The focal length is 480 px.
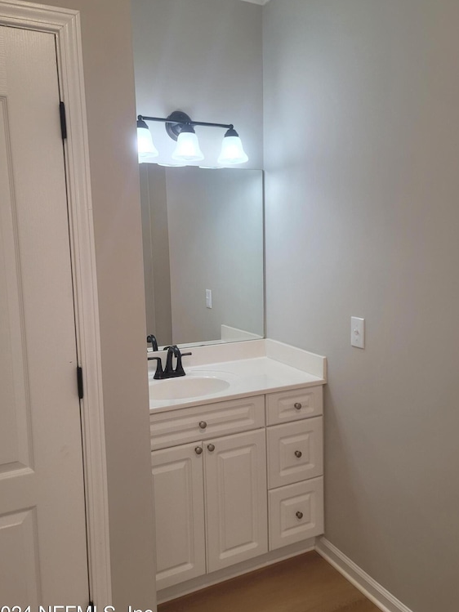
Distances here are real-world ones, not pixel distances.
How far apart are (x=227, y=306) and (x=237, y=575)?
131cm

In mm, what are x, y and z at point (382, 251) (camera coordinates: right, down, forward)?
(603, -216, 1880)

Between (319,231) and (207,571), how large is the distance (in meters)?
1.59

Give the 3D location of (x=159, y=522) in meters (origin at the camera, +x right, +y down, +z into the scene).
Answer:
(-0.29, 0.89, 1.99)

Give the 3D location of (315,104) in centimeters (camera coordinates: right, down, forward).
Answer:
(40, -92, 219)

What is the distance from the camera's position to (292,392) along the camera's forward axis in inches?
87.7

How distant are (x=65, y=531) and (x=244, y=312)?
152cm

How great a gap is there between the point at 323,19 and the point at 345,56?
0.26m

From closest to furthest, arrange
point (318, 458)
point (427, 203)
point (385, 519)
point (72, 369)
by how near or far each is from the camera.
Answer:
1. point (72, 369)
2. point (427, 203)
3. point (385, 519)
4. point (318, 458)

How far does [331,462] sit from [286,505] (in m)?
0.29

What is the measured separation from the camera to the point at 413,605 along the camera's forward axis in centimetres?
187

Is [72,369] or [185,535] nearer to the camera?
[72,369]

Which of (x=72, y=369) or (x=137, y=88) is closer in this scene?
(x=72, y=369)

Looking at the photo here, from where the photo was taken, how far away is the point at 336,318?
217 centimetres

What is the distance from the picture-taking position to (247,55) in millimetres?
2527

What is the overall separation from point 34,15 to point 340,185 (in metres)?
1.32

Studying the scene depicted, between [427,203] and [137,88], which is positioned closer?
[427,203]

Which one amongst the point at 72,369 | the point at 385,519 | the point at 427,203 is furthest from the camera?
the point at 385,519

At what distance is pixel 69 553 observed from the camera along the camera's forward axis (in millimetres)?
1431

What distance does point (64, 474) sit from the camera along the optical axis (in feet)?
4.61

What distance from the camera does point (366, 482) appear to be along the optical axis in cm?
207

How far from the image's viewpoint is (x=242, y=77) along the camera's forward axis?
253 centimetres

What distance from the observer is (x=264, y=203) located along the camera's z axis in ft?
8.76
